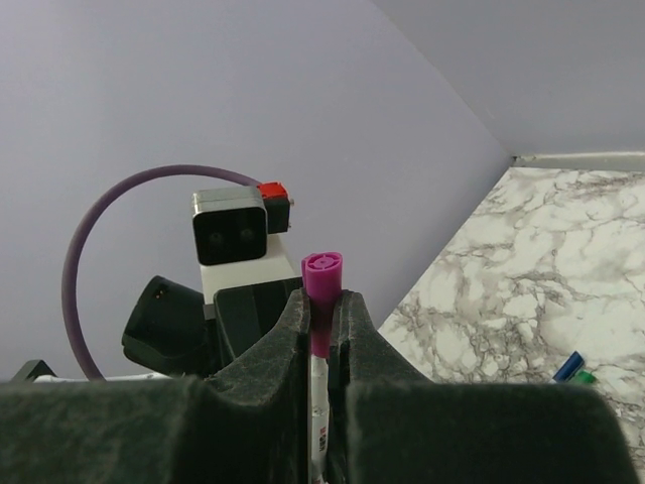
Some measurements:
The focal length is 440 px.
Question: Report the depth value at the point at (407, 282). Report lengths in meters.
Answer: 0.88 meters

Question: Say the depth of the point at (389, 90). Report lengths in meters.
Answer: 0.81 meters

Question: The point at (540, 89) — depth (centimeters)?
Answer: 66 centimeters

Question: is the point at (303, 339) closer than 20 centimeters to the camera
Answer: yep

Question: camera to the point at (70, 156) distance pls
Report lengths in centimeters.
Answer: 70 centimeters

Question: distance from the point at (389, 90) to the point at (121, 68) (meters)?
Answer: 0.45 meters

